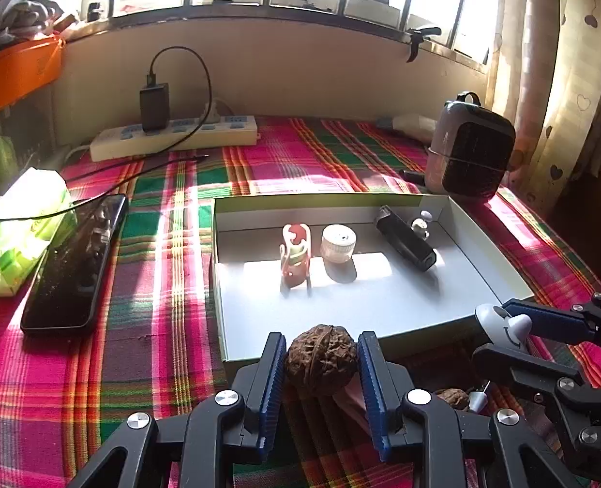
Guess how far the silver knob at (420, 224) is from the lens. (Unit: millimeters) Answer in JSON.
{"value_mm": 269}

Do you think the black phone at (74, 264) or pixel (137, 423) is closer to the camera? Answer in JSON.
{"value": "pixel (137, 423)"}

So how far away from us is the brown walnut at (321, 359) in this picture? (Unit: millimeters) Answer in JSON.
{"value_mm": 103}

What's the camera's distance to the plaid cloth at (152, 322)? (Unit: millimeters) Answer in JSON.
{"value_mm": 180}

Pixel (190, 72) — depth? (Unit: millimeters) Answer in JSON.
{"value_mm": 435}

